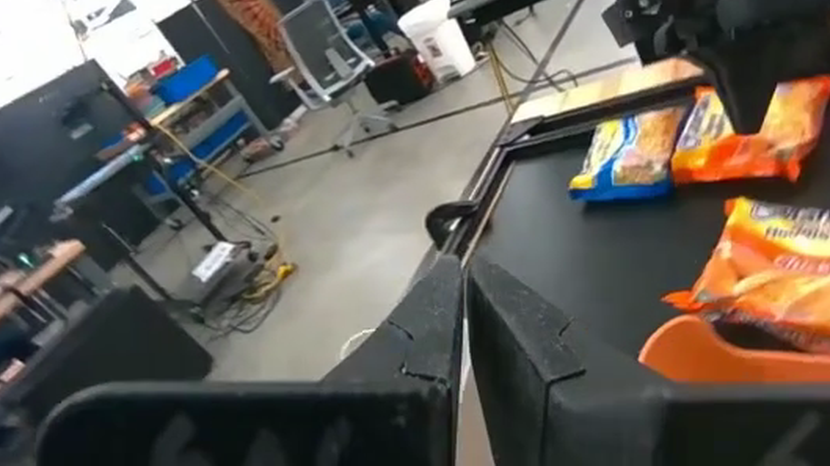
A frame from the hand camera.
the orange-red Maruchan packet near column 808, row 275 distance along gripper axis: 19.2 centimeters
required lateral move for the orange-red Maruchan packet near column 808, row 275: right
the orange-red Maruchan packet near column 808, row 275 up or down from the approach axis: down
